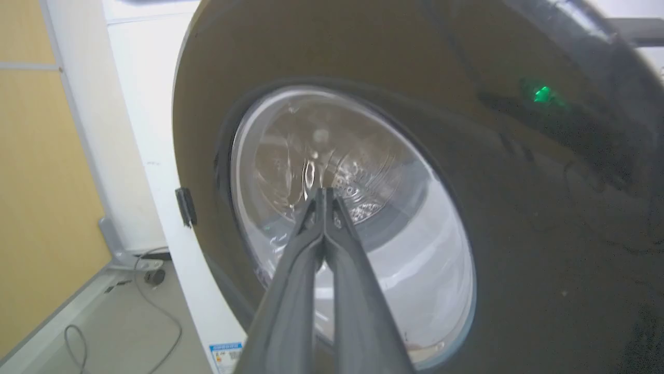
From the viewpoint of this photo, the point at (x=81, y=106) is 32.5 inches away.
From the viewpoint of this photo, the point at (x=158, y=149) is 15.1 inches away.
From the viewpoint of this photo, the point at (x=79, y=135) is 33.1 inches away.
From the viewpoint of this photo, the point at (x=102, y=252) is 35.9 inches away.
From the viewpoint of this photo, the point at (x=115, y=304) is 33.6 inches away.
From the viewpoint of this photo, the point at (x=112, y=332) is 29.1 inches away.
